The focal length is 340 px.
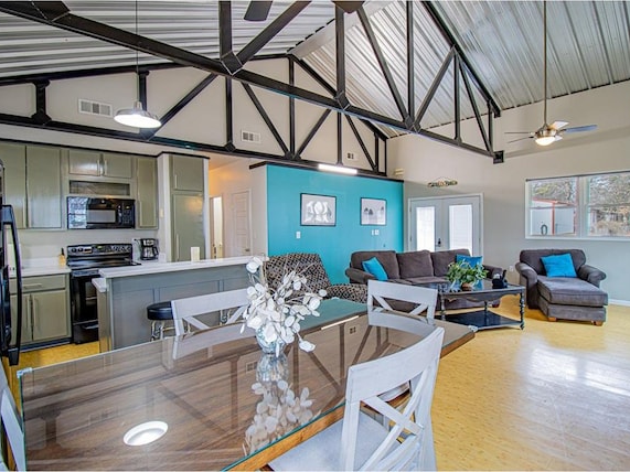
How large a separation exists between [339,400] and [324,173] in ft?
19.1

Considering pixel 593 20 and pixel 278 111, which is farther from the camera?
pixel 278 111

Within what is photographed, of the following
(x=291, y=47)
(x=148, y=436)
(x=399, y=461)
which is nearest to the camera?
(x=148, y=436)

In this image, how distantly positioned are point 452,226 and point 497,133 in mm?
2049

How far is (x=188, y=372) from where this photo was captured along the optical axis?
1411mm

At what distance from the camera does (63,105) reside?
4.09m

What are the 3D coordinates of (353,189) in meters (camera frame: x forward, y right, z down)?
(7.21, 0.83, -1.00)

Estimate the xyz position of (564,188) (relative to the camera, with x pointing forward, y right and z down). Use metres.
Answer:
(5.96, 4.47, -0.86)

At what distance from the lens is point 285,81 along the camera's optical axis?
20.9 ft

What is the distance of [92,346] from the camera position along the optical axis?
407cm

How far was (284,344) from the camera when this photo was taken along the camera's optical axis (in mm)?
1565

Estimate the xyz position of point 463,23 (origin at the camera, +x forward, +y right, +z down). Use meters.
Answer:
(5.08, 2.26, -3.21)

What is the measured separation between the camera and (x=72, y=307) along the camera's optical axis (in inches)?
162

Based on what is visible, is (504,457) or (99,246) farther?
(99,246)

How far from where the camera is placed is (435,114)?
7.07m

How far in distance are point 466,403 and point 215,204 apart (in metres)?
6.65

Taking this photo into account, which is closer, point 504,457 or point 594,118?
point 504,457

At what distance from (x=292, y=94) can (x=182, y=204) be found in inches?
103

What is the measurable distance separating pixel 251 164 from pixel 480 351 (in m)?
4.67

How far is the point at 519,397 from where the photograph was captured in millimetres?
2561

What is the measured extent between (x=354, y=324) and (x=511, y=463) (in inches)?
44.9

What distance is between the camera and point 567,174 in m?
5.82

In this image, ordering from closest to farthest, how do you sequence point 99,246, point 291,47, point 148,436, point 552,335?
point 148,436
point 552,335
point 99,246
point 291,47
